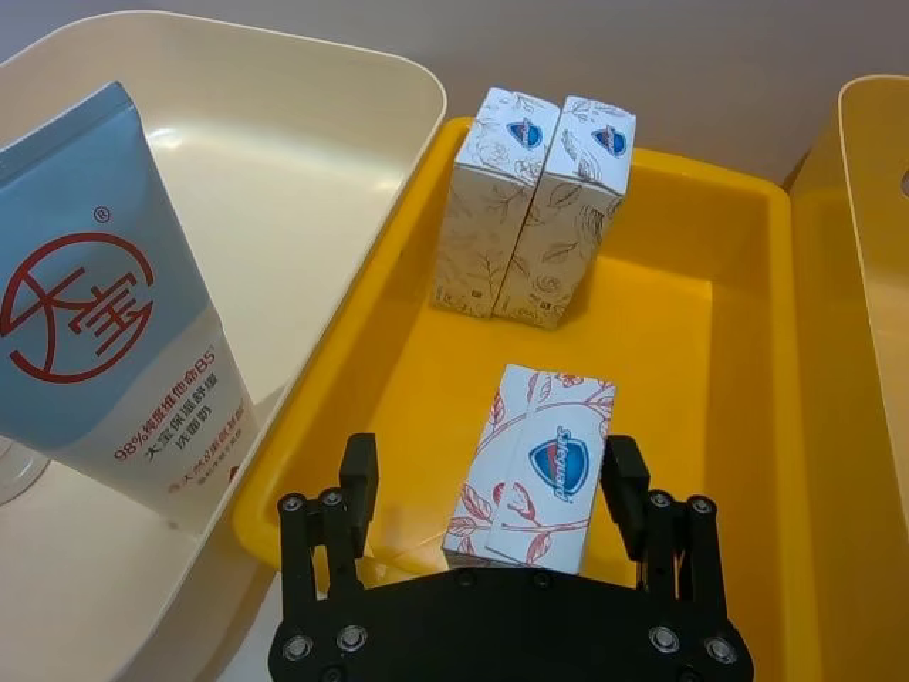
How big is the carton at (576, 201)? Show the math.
Real size ~ 11.3 cm
Edges: (534, 325), (609, 106)
Size in pixels = sqrt((609 - 534)**2 + (325 - 106)**2) = 231 px
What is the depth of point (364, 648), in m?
0.107
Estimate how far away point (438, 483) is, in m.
0.259
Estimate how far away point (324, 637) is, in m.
0.109
